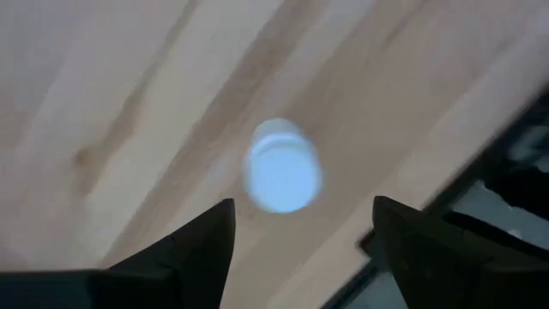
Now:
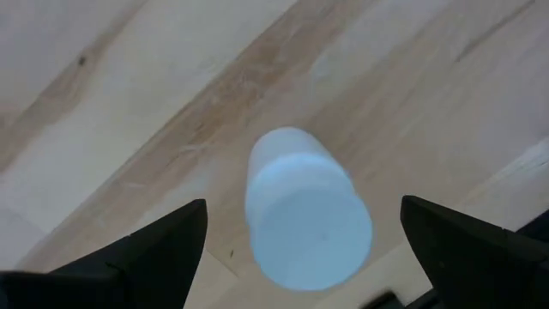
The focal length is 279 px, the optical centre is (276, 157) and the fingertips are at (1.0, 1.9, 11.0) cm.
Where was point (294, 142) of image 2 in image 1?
[275, 126]
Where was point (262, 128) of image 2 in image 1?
[256, 121]
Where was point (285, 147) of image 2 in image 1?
[269, 130]
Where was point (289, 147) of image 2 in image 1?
[271, 129]
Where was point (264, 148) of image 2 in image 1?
[257, 134]
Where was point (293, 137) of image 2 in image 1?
[276, 124]
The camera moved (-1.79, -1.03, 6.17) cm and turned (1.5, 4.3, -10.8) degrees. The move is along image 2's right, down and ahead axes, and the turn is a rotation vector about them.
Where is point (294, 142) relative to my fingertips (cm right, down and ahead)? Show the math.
Same point in image 1: (275, 126)
Lens distortion: small
Corrected for the turn = (275, 126) rotated by (-1.5, -4.3, 10.8) degrees = (259, 132)
Shift in x = 259 - 294 = -35 px
Pixels from centre = 259 - 276 = -17 px
Depth = (focal length * move right - pixels from centre * move ahead) / shift = (279 * (-1.79) - (-17) * 6.17) / (-35) = (-499.41 - (-104.89)) / (-35) = -394.52 / (-35) = 11.3 cm
Right of the camera = (x - centre x) * depth / focal length = (294 - 276) * 11.3 / 279 = 0.7 cm
Down from the camera = (y - centre y) * depth / focal length = (142 - 157) * 11.3 / 279 = -0.6 cm
Offset = (right, down, depth) - fingertips = (0.7, -0.6, 11.3) - (1.0, 1.9, 11.0) = (-0.3, -2.5, 0.3) cm
Between the fingers? no
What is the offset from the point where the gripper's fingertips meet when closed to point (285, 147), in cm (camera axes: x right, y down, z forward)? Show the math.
Same point in image 1: (269, 130)
Lens distortion: small
Corrected for the turn = (269, 130) rotated by (-1.5, -4.3, 10.8) degrees = (253, 134)
Shift in x = 253 - 285 = -32 px
Pixels from centre = 253 - 276 = -23 px
Depth = (focal length * move right - pixels from centre * move ahead) / shift = (279 * (-1.79) - (-23) * 6.17) / (-32) = (-499.41 - (-141.91)) / (-32) = -357.5 / (-32) = 11.2 cm
Right of the camera = (x - centre x) * depth / focal length = (285 - 276) * 11.2 / 279 = 0.4 cm
Down from the camera = (y - centre y) * depth / focal length = (147 - 157) * 11.2 / 279 = -0.4 cm
Offset = (right, down, depth) - fingertips = (0.4, -0.4, 11.2) - (1.0, 1.9, 11.0) = (-0.6, -2.3, 0.2) cm
Between the fingers? no
